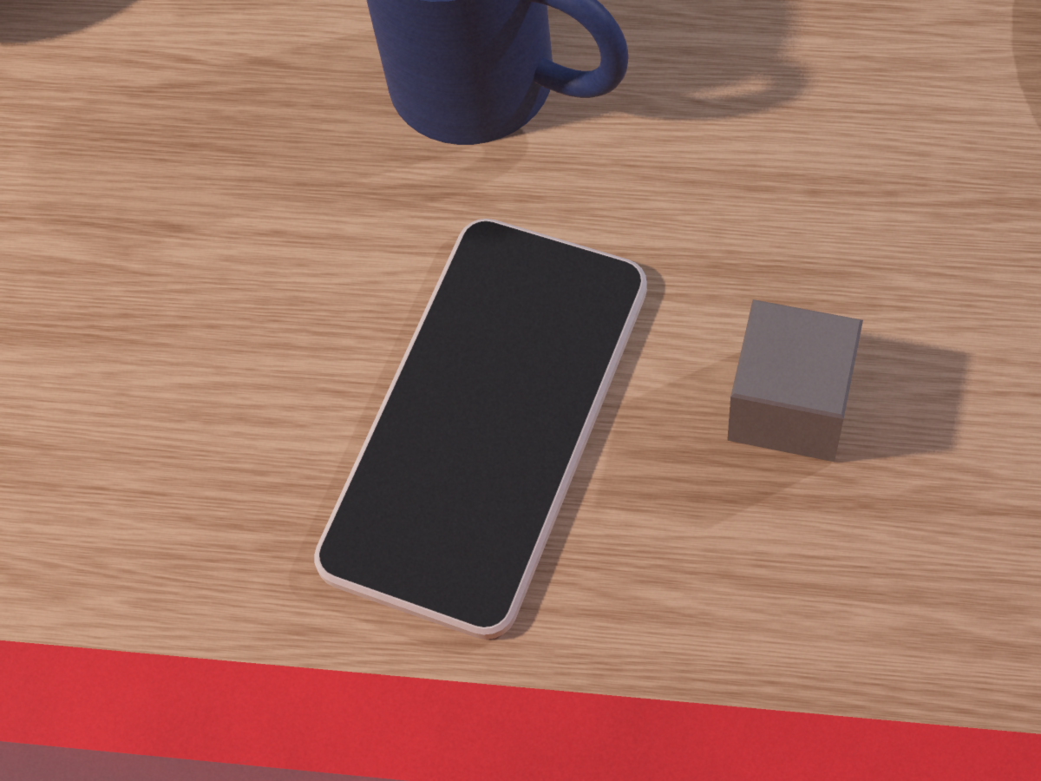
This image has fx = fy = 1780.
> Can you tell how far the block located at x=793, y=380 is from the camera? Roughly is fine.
59 centimeters.
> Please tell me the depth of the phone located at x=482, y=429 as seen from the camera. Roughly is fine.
62 centimeters.
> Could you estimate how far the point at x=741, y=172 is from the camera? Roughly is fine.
67 centimeters.
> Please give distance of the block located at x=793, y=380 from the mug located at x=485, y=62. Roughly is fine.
16 centimeters.
